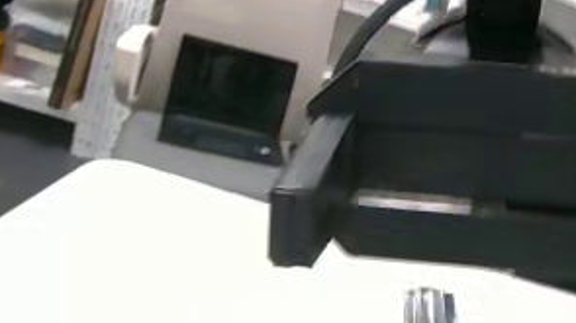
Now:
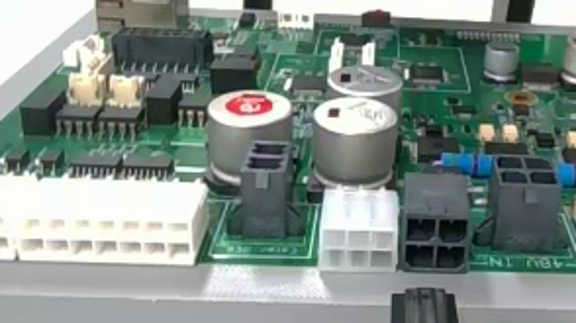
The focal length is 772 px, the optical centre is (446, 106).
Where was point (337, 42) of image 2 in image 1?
out of view
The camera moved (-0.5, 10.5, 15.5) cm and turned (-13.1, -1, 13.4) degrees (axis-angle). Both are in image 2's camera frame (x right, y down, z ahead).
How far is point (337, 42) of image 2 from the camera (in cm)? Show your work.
Same point in image 1: out of view, so can't triangulate
Depth by eye ≈ 24.8 cm
